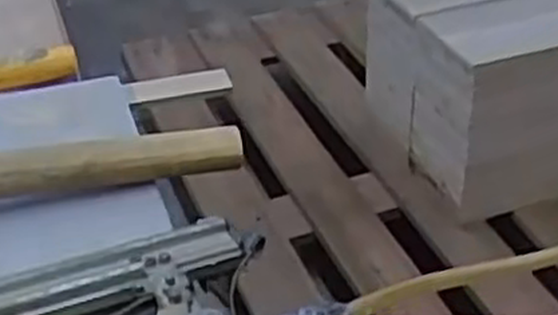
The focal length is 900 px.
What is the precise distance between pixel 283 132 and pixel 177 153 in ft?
2.825

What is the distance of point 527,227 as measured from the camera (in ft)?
4.621

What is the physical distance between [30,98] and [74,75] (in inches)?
1.86

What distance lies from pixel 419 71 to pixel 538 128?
7.55 inches

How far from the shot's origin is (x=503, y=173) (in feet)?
4.340

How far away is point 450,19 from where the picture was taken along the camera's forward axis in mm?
1305

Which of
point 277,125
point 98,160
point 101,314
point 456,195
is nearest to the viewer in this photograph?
point 101,314

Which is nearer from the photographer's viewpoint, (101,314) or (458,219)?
(101,314)

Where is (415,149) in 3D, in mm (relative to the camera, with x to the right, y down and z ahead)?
(216, -13, 1421)

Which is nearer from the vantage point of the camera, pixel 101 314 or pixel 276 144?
pixel 101 314

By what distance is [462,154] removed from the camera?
1.330 meters

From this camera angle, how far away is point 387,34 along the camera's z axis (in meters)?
1.341

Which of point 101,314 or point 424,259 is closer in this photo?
point 101,314

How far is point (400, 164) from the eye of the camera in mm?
1450

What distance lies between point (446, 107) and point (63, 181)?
858 millimetres

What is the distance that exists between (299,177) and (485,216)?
289mm

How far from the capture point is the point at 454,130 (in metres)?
1.340

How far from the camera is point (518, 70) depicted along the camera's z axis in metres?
1.221

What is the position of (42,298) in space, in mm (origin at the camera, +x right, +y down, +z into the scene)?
(-127, 75, 486)

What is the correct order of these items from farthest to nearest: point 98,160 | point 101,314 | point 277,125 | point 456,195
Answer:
point 277,125 > point 456,195 > point 98,160 > point 101,314

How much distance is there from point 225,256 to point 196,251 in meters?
0.017

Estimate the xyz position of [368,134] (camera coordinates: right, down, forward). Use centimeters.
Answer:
(14.8, -3.8, 148.0)

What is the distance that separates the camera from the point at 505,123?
1.260 metres
